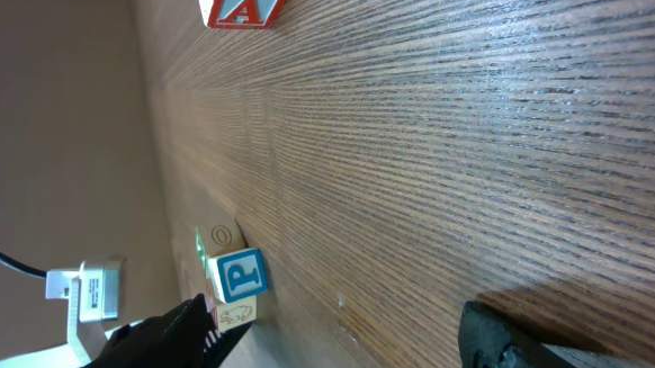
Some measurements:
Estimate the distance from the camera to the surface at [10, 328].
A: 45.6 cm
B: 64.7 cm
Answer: B
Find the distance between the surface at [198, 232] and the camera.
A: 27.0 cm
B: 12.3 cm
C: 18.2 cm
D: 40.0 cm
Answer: A
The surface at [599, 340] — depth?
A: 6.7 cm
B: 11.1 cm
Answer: A
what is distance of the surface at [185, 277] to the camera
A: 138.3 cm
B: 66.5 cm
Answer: B
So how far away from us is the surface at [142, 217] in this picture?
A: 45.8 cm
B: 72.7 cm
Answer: B
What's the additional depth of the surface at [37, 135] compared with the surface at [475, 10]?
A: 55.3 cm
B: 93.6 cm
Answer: A
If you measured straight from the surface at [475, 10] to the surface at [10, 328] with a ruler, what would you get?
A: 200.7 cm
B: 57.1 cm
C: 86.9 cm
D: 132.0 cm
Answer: C
